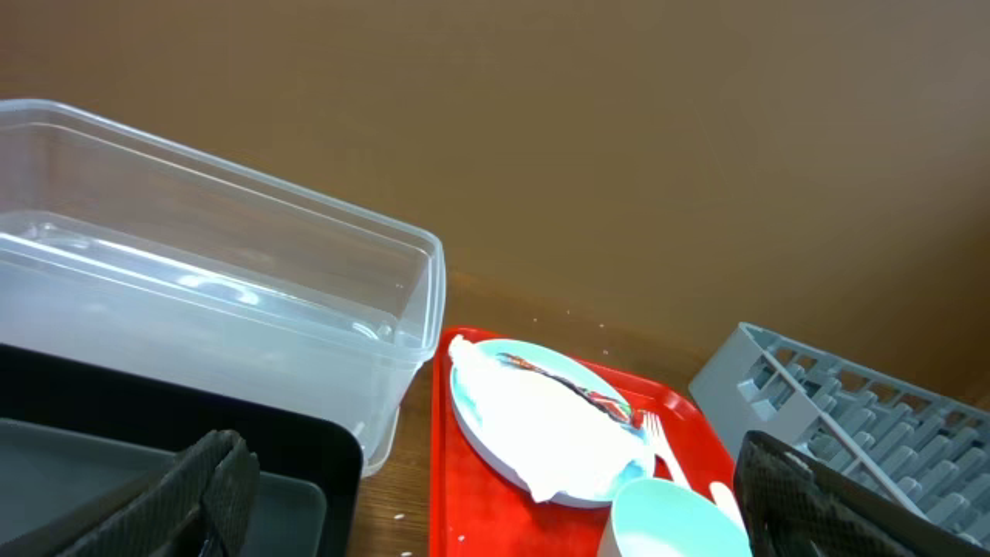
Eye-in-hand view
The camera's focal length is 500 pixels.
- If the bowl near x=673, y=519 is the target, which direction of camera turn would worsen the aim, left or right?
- left
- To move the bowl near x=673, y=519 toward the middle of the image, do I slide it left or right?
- left
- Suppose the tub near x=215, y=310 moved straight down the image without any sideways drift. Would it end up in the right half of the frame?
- no
